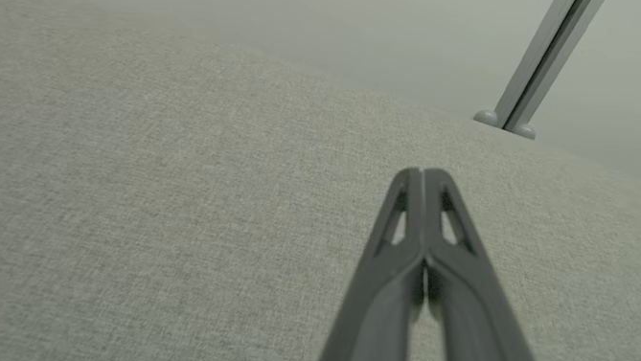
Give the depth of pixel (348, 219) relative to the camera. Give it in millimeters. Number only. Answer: 260
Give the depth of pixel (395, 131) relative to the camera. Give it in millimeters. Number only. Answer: 356
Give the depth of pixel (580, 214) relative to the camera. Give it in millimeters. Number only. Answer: 324
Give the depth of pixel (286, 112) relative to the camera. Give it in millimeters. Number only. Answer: 337
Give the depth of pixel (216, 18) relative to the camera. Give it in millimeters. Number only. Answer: 743
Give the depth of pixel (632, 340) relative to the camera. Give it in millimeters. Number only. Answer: 234
